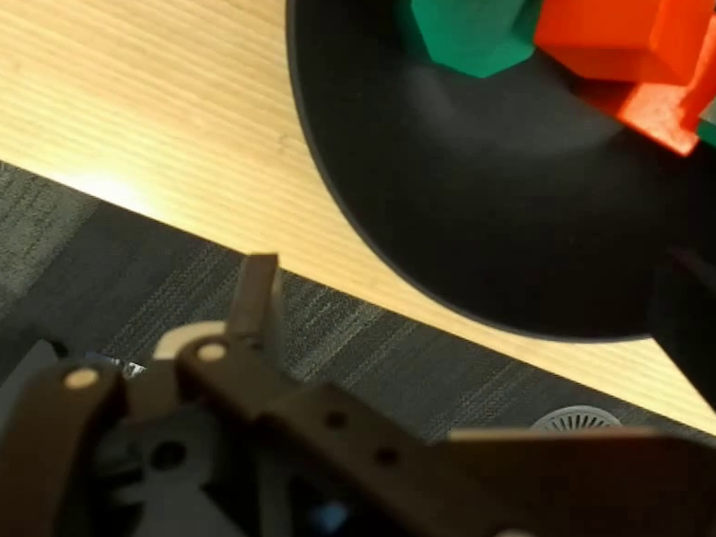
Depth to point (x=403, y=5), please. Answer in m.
0.193
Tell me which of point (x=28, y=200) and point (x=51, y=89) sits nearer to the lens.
point (x=51, y=89)
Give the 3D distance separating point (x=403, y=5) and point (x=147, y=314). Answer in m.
1.042
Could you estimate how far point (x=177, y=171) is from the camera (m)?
0.248
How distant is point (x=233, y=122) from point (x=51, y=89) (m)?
0.065
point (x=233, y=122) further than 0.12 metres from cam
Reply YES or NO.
YES
